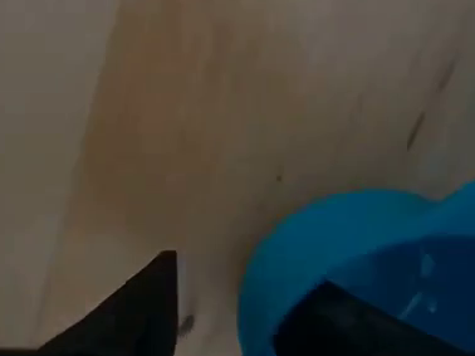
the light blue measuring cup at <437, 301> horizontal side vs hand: right
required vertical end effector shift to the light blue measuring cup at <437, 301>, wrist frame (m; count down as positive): 0.007
